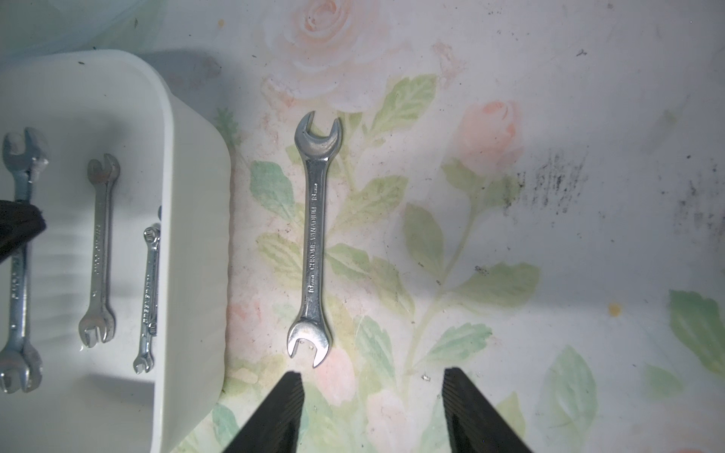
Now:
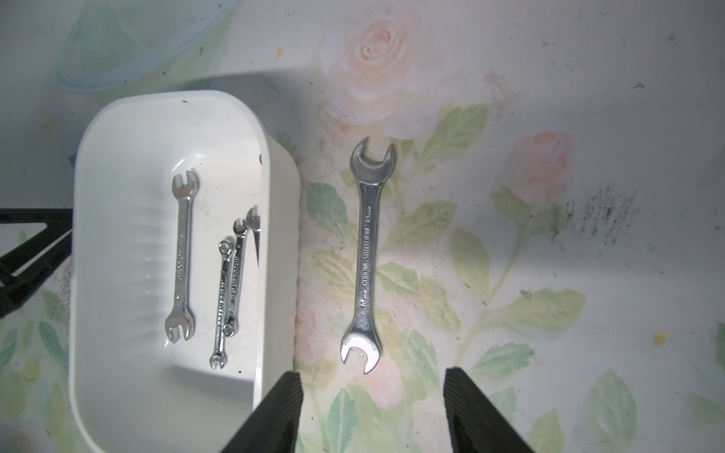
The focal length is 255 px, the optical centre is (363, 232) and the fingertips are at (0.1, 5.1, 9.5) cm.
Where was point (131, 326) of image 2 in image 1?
[38, 330]
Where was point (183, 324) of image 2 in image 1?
[100, 325]
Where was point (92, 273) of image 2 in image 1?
out of view
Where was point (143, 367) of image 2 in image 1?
[54, 377]
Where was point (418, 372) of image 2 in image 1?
[371, 362]
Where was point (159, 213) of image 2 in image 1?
[73, 201]
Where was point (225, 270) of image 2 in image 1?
[151, 261]
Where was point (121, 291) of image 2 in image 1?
[30, 290]
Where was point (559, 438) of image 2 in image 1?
[521, 424]
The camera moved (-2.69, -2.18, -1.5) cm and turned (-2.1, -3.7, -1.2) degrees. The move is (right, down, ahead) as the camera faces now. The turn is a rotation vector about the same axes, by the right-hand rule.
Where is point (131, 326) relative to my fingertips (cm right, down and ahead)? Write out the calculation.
In image 1: (38, 330)
Lens distortion: small
With the camera's turn undone = (38, 330) rotated by (2.1, 3.7, 1.2) degrees = (80, 307)
Shift in x = 80 - 131 = -51 px
Pixels from centre = 80 - 363 = -283 px
Depth = (focal length * move right - pixels from centre * move ahead) / shift = (255 * (-2.69) - (-283) * (-1.5)) / (-51) = (-685.95 - 424.5) / (-51) = -1110.45 / (-51) = 21.8 cm
Right of the camera ~ -20.0 cm
Down from the camera ~ 7.5 cm
From the fingertips = (right, down, depth) - fingertips = (-20.0, 7.5, 21.8) - (0.1, 5.1, 9.5) = (-20.1, 2.4, 12.3) cm
If I closed now, would that point be between the fingertips? no
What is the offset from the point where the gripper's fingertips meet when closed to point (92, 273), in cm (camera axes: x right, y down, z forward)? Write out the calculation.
In image 1: out of view, so can't triangulate
Depth by eye ~ 19.6 cm
Right of the camera ~ -21.0 cm
Down from the camera ~ 3.0 cm
From the fingertips = (right, down, depth) - fingertips = (-21.0, 3.0, 19.6) - (0.1, 5.1, 9.5) = (-21.1, -2.1, 10.1) cm
If I closed now, would that point be between the fingertips? no
